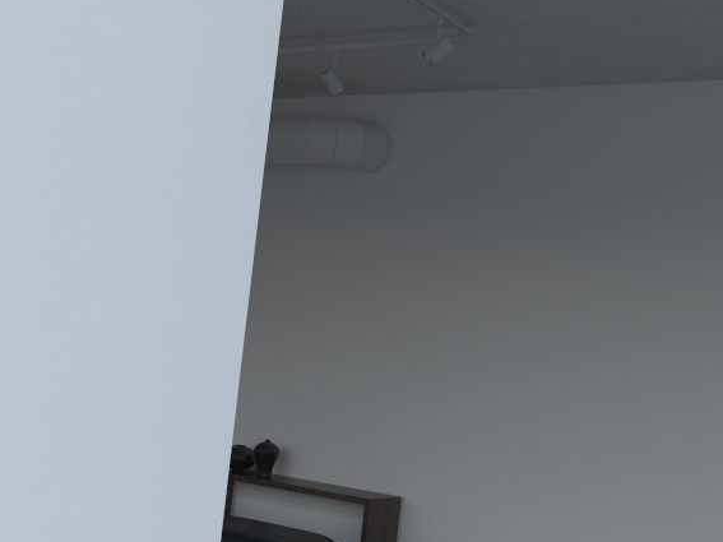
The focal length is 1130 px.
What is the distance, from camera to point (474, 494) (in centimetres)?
685

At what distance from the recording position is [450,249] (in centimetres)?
716

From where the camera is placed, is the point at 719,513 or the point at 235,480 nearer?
the point at 719,513

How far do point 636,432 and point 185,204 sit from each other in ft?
19.0

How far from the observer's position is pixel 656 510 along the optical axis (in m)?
6.26

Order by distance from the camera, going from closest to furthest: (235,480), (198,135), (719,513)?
(198,135) < (719,513) < (235,480)

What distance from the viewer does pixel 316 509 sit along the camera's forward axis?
7439 millimetres

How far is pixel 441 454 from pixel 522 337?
0.90 meters

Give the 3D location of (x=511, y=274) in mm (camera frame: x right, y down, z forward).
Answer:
(921, 24, 6916)

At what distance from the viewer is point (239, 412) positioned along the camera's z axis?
7880 millimetres

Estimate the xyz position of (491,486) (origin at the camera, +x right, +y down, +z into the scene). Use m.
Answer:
(0.79, 1.30, 6.81)

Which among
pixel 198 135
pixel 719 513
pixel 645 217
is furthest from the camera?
pixel 645 217

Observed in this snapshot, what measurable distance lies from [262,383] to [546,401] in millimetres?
2108

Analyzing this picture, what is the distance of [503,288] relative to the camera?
22.7 feet

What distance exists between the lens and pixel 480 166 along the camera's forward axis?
7.13m

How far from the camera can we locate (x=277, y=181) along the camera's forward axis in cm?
796

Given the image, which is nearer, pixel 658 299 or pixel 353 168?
pixel 658 299

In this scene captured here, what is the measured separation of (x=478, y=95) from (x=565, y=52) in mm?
1067

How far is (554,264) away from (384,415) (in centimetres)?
148

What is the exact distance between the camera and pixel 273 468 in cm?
767

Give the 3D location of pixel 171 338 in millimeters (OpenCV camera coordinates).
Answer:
(-155, 55, 921)

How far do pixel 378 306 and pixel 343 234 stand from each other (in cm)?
58

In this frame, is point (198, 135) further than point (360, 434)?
No
